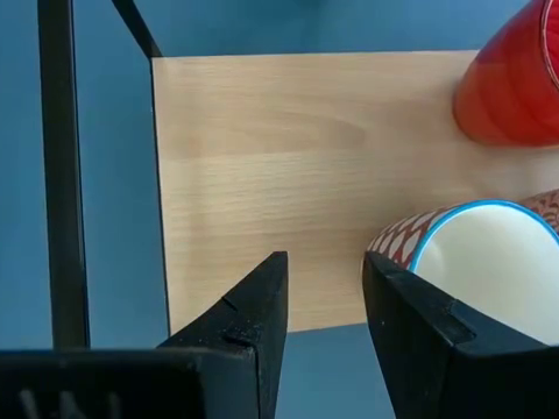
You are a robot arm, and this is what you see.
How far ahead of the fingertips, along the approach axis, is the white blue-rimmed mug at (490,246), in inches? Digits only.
2.7

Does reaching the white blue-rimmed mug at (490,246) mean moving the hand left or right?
right

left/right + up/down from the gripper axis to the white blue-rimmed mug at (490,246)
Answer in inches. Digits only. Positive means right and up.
[3.3, -1.0]

